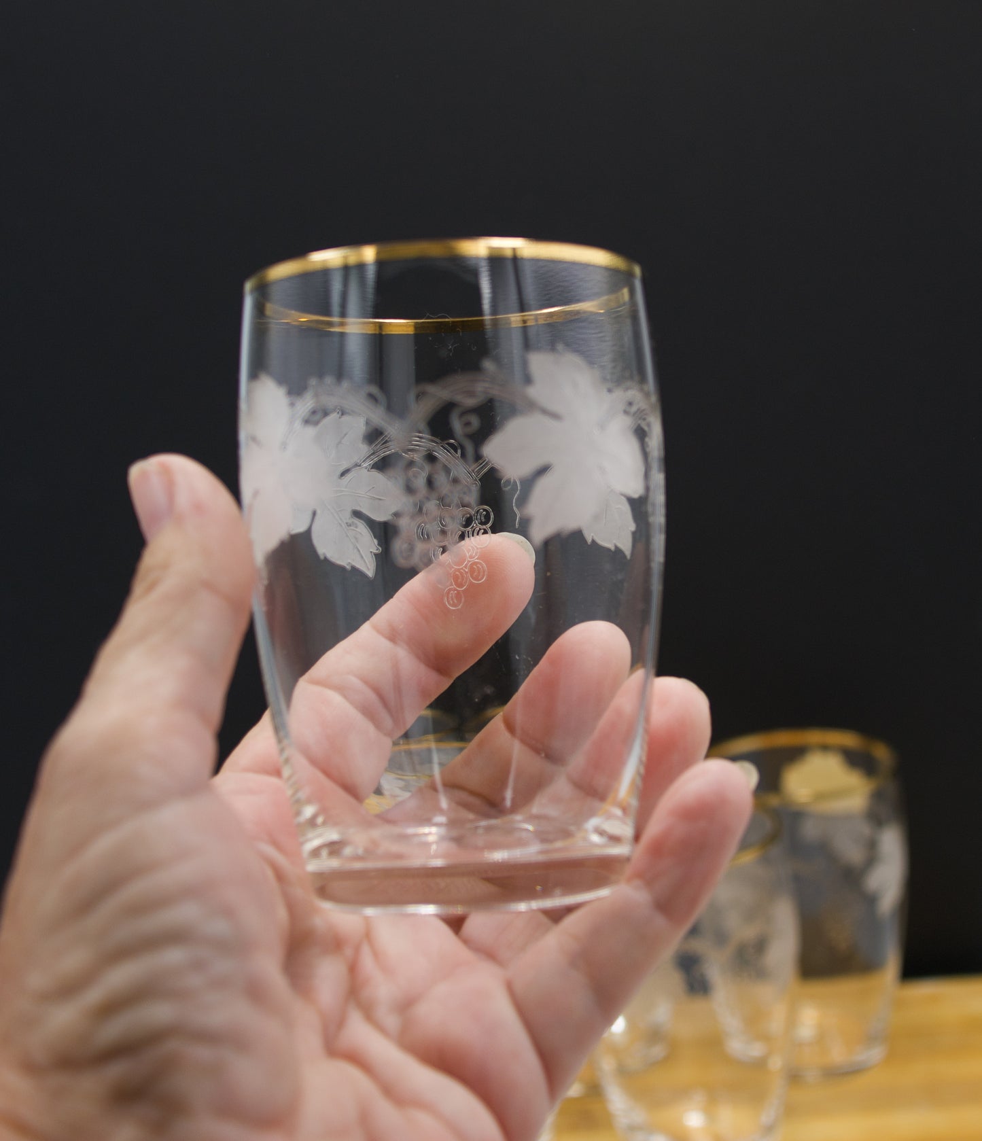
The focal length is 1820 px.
- the glass bottom located at x=464, y=867 longest visible dimension: 48 millimeters.
- the gold rim on glass located at x=444, y=251 end-to-end length: 58 millimeters.
- range to the glass bottom located at x=464, y=867: 272 millimeters.
